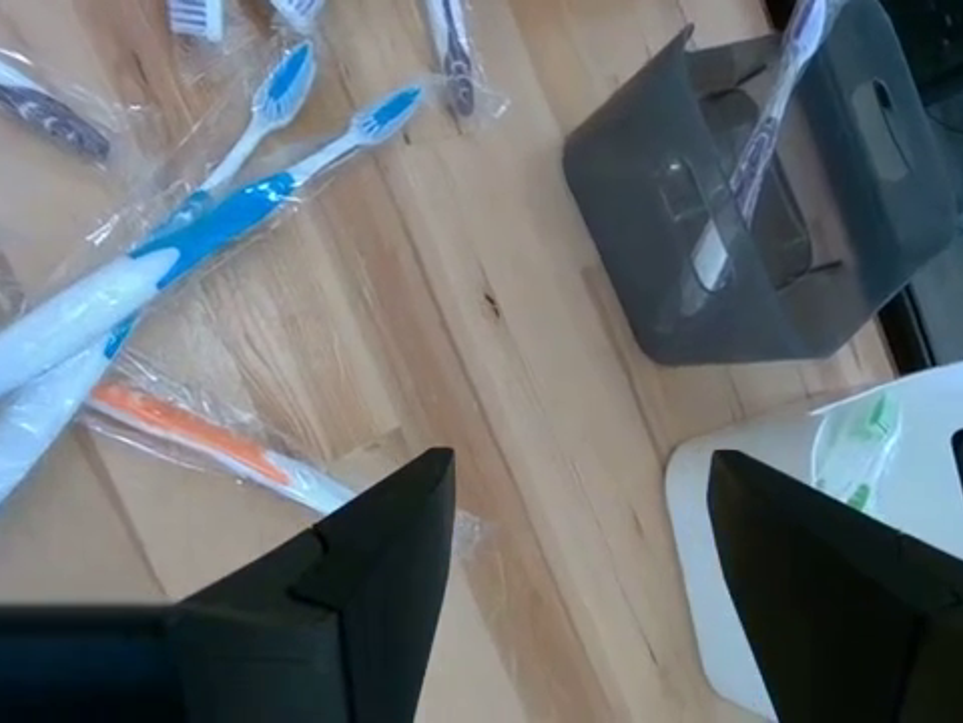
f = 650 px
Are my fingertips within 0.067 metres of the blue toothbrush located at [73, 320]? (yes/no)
no
